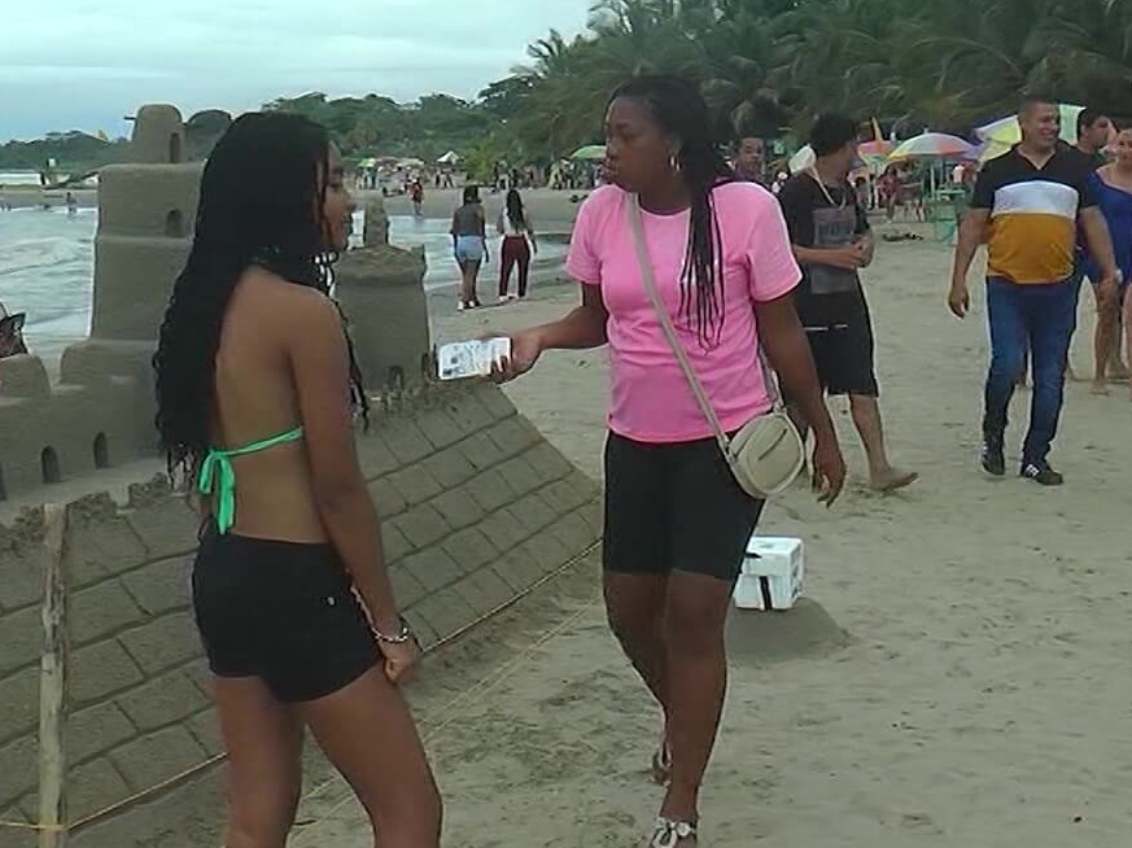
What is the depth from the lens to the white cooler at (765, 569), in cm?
628.9
